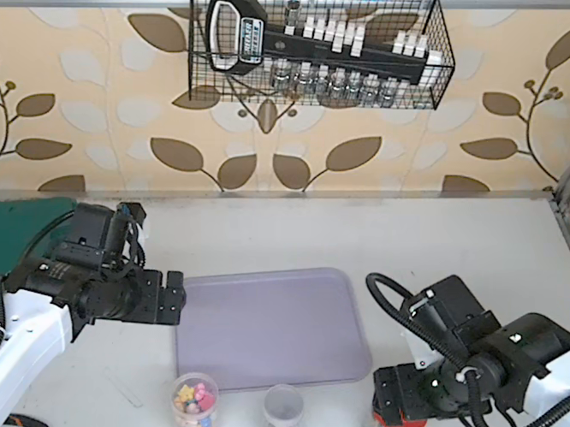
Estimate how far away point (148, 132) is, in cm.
115.4
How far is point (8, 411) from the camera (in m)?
0.520
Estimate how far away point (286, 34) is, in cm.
85.1
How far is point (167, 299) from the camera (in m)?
0.772
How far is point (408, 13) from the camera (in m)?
0.939
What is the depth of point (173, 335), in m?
1.018
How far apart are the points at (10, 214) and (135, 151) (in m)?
0.254
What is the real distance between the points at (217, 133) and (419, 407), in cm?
63.3
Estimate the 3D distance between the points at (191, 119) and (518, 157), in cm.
62.0
